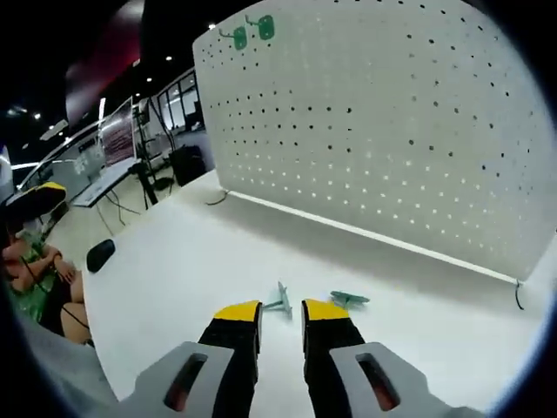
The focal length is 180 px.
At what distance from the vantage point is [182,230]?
323 millimetres

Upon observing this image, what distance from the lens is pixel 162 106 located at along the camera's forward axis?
13.916 ft

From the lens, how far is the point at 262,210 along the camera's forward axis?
1.141 feet

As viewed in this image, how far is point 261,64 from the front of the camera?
7.67 inches

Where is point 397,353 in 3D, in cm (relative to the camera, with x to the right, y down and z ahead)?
(11.6, 13.9, 11.7)

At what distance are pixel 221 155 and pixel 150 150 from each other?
181.97 inches

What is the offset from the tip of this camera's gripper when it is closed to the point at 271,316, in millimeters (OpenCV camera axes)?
(-22, 55, 51)

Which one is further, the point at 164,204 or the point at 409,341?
the point at 164,204

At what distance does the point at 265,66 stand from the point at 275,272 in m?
0.284

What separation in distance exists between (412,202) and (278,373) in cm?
24.5

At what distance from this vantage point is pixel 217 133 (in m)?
0.328

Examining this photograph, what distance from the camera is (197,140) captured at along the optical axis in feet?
6.945

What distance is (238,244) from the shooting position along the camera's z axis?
0.917ft

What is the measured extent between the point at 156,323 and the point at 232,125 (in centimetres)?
33.5

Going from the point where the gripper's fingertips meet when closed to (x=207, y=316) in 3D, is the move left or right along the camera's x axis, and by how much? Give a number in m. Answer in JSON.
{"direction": "left", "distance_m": 0.098}

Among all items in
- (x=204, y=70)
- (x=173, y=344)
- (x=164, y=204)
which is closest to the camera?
(x=173, y=344)

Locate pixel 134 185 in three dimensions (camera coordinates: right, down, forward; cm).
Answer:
(-331.1, -66.7, 312.7)

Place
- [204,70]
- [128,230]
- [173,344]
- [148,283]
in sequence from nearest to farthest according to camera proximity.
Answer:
[173,344] → [148,283] → [204,70] → [128,230]

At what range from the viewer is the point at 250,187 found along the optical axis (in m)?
0.360

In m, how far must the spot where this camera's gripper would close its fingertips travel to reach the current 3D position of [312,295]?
0.081

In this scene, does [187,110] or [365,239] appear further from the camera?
[187,110]

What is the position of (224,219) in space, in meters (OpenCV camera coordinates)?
(-0.109, 0.008, 0.337)

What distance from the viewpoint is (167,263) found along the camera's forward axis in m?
0.255

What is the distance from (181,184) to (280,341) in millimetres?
2800

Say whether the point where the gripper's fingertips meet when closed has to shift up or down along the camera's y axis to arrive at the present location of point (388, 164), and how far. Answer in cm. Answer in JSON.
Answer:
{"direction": "up", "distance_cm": 11.7}

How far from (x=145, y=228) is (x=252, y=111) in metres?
0.346

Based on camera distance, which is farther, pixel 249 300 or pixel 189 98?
pixel 189 98
